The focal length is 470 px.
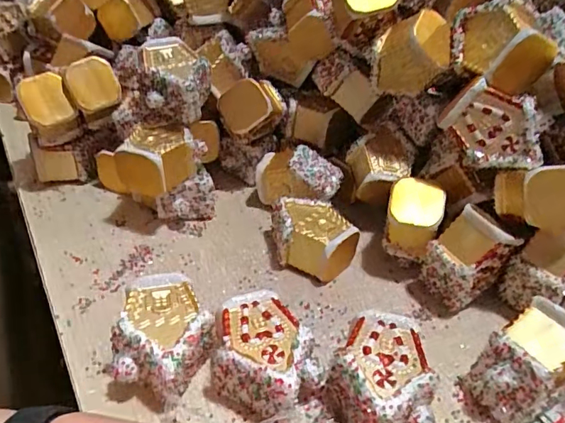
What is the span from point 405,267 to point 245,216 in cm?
16.9

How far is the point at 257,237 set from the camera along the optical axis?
46.5 centimetres

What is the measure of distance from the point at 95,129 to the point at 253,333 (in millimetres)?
306

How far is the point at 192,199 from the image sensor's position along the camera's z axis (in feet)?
1.517

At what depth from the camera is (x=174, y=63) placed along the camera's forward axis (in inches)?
17.78

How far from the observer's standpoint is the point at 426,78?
0.432m

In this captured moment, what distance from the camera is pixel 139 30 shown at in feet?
1.937

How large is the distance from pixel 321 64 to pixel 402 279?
246 millimetres

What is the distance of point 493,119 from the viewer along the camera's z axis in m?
0.375

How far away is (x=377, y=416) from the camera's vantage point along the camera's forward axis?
275 millimetres

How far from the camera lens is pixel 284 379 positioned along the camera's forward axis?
11.24 inches

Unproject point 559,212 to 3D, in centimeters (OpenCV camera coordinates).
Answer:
(21.0, 0.1, 35.5)

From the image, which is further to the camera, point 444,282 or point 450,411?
point 444,282

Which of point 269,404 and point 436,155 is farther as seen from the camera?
point 436,155

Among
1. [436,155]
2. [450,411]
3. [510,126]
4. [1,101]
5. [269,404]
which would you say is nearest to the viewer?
[269,404]

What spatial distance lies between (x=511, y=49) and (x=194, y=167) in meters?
0.290

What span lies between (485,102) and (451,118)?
0.028 meters

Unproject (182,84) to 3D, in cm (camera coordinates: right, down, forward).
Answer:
(-9.1, -11.5, 42.4)

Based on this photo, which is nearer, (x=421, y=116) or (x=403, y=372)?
(x=403, y=372)

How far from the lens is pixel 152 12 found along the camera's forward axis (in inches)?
23.91

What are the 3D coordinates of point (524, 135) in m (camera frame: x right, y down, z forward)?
(0.192, -0.060, 0.372)

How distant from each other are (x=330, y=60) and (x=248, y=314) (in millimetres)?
303

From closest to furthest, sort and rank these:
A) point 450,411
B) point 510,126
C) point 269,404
point 269,404
point 450,411
point 510,126
